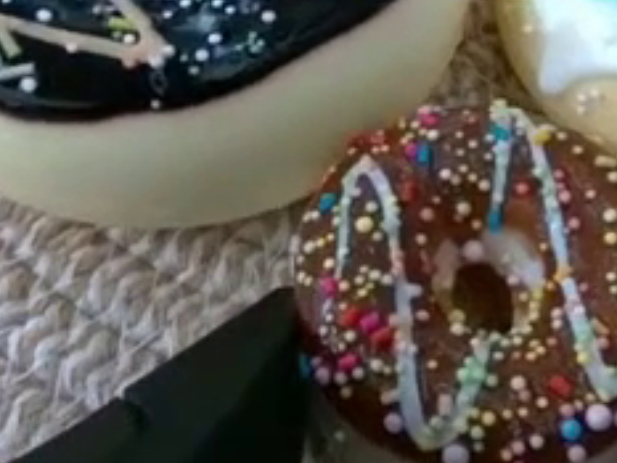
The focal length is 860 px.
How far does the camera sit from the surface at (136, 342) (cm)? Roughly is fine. 11 cm.
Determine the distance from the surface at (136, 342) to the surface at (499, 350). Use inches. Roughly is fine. 2 in.
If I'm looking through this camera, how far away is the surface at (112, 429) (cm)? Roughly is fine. 7 cm.
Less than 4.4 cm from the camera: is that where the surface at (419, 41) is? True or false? False.
